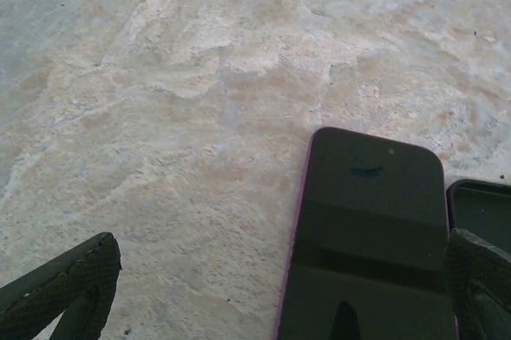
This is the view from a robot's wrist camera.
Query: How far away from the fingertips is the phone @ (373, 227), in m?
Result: 0.072 meters
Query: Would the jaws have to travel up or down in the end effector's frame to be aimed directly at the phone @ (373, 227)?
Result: down
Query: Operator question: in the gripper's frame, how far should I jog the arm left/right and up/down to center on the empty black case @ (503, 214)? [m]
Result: right by 0.112 meters; down by 0.041 meters
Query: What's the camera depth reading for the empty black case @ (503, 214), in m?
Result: 0.169 meters
